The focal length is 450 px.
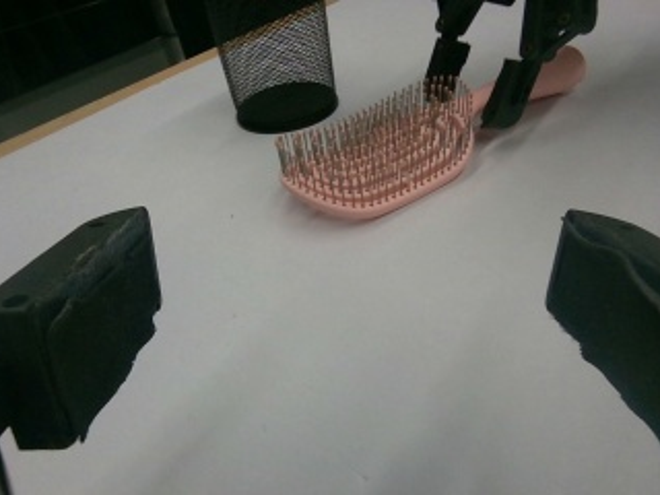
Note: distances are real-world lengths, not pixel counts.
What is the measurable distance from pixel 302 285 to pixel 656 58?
33.8 centimetres

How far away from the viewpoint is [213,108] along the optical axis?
0.387 m

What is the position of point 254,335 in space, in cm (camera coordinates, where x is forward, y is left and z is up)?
(18.7, 3.2, -3.7)

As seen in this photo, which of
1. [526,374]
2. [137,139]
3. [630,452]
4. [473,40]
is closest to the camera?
[630,452]

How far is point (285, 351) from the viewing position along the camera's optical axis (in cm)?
17.9

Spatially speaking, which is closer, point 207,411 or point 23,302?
point 23,302

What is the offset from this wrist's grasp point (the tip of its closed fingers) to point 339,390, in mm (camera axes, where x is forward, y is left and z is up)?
(50, 5, -46)

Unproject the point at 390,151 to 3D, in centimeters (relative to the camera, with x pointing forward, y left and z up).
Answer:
(25.8, -3.5, 5.5)

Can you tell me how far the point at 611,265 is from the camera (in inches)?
3.05

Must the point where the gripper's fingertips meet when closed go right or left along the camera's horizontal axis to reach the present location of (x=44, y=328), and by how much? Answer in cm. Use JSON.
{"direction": "left", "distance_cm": 4.9}

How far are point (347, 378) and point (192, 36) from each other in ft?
7.976

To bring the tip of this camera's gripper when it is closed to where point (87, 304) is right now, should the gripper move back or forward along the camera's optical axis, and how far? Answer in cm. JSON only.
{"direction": "back", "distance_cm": 4.1}

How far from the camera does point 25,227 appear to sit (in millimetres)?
277

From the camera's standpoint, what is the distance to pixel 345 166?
25.1cm

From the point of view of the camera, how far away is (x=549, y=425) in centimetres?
14.4

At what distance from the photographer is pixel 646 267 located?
7.2 centimetres

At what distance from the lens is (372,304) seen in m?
0.192

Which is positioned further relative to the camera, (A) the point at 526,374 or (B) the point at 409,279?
(B) the point at 409,279

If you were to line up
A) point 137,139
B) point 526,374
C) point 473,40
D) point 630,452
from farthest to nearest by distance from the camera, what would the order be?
point 473,40 > point 137,139 > point 526,374 > point 630,452

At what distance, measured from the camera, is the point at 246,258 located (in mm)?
226

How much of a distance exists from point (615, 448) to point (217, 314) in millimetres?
154

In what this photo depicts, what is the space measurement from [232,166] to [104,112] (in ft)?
0.664

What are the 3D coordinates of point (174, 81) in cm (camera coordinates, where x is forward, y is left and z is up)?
(46.2, 16.3, 17.4)

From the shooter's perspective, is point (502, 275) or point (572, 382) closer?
point (572, 382)

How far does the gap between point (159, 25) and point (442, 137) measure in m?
1.766

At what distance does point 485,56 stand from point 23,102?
5.305 ft

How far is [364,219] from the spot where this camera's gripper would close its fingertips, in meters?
0.124
